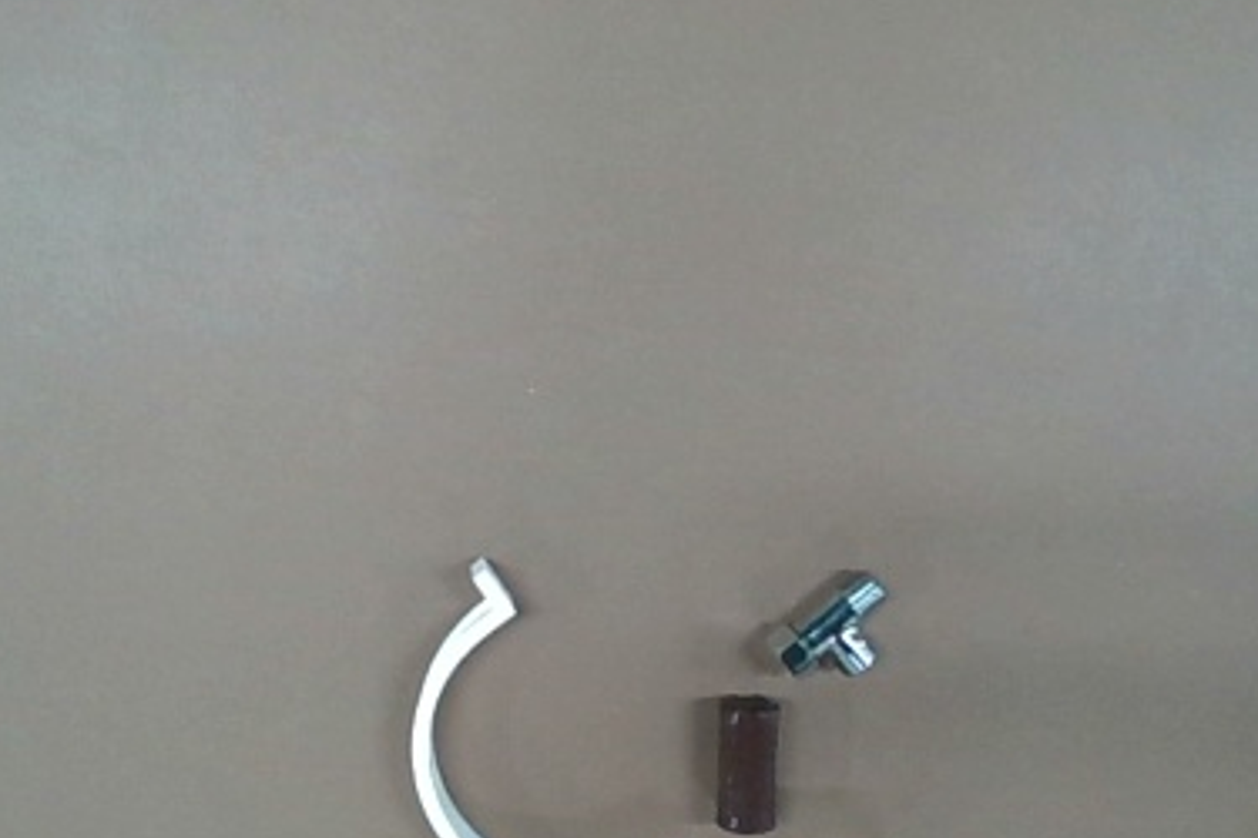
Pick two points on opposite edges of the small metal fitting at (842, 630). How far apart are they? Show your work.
True span ≈ 5.6 cm
Opposite edges: (793, 672), (883, 597)
Apparent span = √((883 − 793)² + (672 − 597)²) = 117 px
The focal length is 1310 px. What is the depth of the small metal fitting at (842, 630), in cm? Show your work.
Distance from the camera = focal length × true span / apparent span = 1310 × 5.6 / 117 = 62.7 cm
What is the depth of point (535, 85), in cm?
59.0
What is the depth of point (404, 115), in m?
0.587
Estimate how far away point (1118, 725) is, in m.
0.650
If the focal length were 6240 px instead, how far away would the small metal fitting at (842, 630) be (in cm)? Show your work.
Distance from the camera = focal length × true span / apparent span = 6240 × 5.6 / 117 = 298.7 cm
